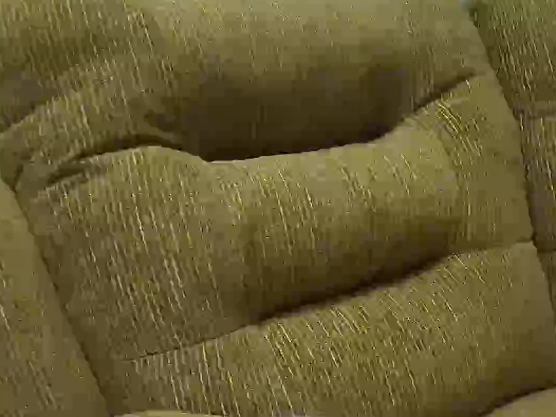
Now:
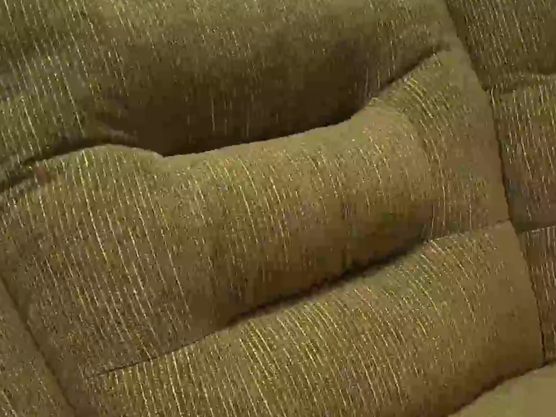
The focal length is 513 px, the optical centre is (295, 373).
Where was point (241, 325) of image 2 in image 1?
[268, 323]
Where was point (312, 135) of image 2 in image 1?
[347, 149]
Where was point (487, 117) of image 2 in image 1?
[514, 141]
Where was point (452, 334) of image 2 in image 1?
[471, 346]
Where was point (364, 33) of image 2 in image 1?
[401, 57]
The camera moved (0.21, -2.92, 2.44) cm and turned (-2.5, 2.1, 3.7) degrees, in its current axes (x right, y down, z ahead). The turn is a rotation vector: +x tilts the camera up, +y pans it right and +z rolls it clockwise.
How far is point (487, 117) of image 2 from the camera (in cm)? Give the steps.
In image 1: (514, 141)
Lens distortion: too large to triangulate
Depth: about 69.5 cm
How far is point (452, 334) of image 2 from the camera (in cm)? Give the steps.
In image 1: (471, 346)
Lens distortion: small
Corrected for the turn = (471, 346) rotated by (2.5, -2.1, -3.7) degrees = (448, 313)
Shift in y = 313 - 334 = -21 px
Pixels from centre = 313 - 373 = -60 px
Depth = (focal length * move down - pixels from centre * move ahead) / shift = (513 * (-2.92) - (-60) * 2.44) / (-21) = (-1497.96 - (-146.4)) / (-21) = -1351.56 / (-21) = 64.4 cm
